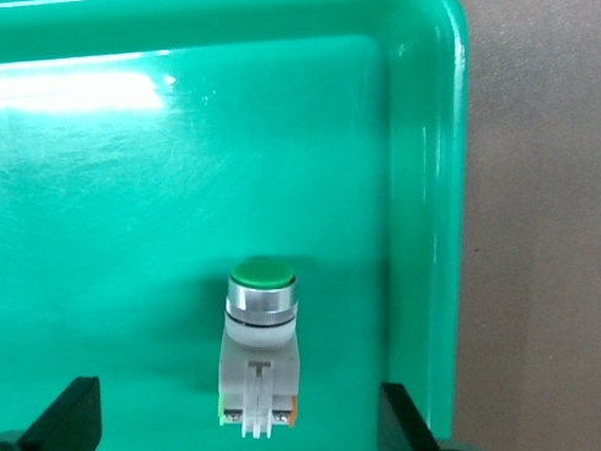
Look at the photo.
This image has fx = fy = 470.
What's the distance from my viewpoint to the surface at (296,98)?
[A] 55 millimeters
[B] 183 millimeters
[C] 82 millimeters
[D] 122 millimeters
B

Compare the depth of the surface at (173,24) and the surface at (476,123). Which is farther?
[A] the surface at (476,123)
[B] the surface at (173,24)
A

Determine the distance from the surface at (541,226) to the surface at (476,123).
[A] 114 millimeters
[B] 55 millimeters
B

